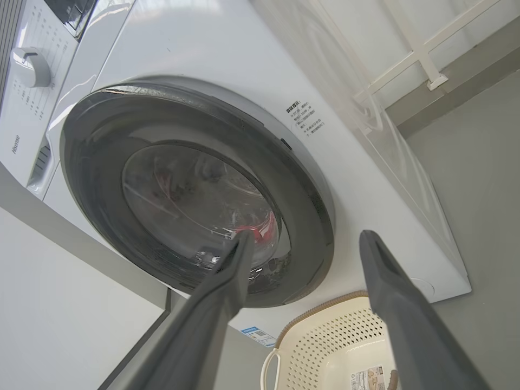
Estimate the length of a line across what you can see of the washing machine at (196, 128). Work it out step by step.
Actual span ≈ 79.3 cm
Endpoints: (21, 23), (468, 291)
Span in the image = √((468 − 21)² + (291 − 23)²) = 521 px
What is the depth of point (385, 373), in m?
0.485
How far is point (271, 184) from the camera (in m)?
0.349
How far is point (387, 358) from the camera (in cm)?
50.1
